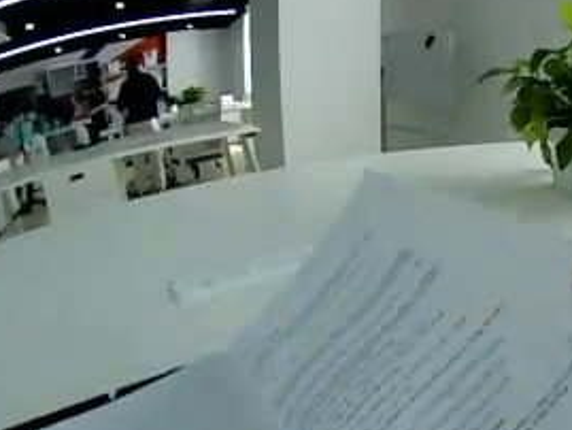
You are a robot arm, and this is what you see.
For this photo, is pixel column 152, row 222 or pixel column 371, row 86 closer to the camera? -> Measured from the camera, the closer of pixel column 152, row 222 and pixel column 371, row 86 is pixel column 152, row 222.
In this picture, how far from the camera is pixel column 556, row 282? Round it. -> The distance from the camera to pixel column 556, row 282 is 16 cm.
Pixel column 209, row 230 — depth? Round it. -> The distance between the lens and pixel column 209, row 230 is 70 cm.
Estimate how far from the lens pixel column 124, row 205 is. Round it. -> Measured from the camera, pixel column 124, row 205 is 98 cm away.
depth from camera for pixel column 200, row 35
Round it. -> In camera coordinates, pixel column 200, row 35 has a depth of 679 cm.
How far is pixel column 500, row 286 from me, looking through this camera? Round it. -> In this image, the depth of pixel column 500, row 286 is roughly 18 cm.
How far is pixel column 371, row 86 from pixel column 500, row 286? Round it. -> A straight line from pixel column 371, row 86 to pixel column 500, row 286 would be 298 cm long.
